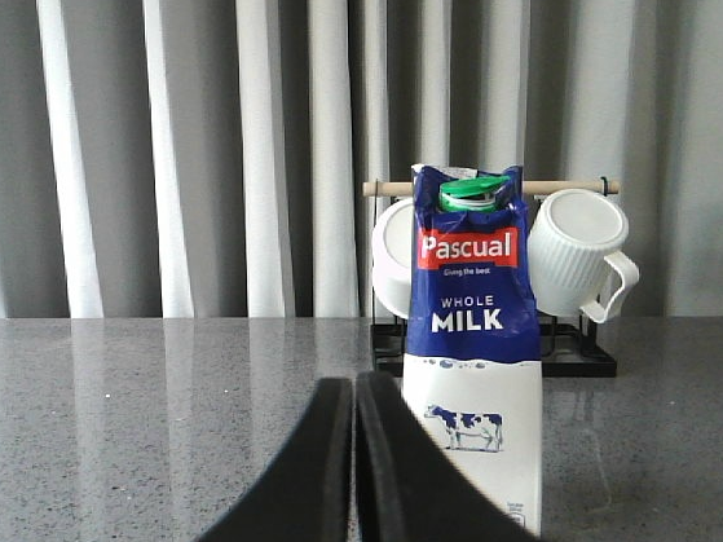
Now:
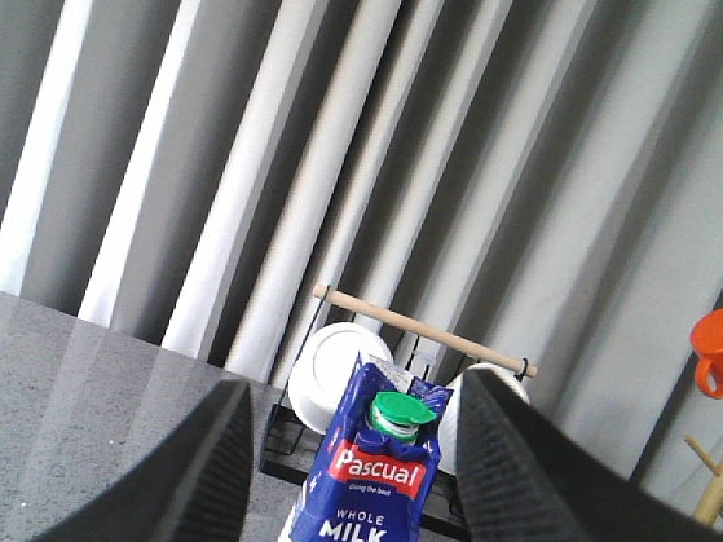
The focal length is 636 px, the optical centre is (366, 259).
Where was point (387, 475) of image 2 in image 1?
[479, 252]
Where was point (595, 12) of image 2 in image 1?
out of view
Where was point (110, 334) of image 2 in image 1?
[198, 321]
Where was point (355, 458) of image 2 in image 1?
[438, 242]
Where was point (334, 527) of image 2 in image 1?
[444, 319]
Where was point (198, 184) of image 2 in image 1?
[223, 153]
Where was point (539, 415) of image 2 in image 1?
on the gripper
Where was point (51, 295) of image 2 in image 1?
[131, 306]
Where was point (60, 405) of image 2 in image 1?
[168, 379]
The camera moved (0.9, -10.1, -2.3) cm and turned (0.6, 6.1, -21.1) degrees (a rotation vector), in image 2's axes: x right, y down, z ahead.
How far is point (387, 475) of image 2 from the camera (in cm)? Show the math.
Same point in image 1: (479, 252)
Lens distortion: small
Corrected for the turn = (479, 252) rotated by (-0.6, -6.1, 21.1) degrees = (406, 287)
Shift in y = 287 - 475 = -188 px
Pixels from centre = 287 - 259 = 28 px
Depth = (focal length * move down - pixels from centre * move ahead) / shift = (636 * (-10.1) - 28 * (-2.3)) / (-188) = (-6423.6 - (-64.4)) / (-188) = -6359.2 / (-188) = 33.8 cm
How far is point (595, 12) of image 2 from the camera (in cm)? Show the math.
Same point in image 1: out of view, so can't triangulate
Depth by eye ≈ 74.4 cm
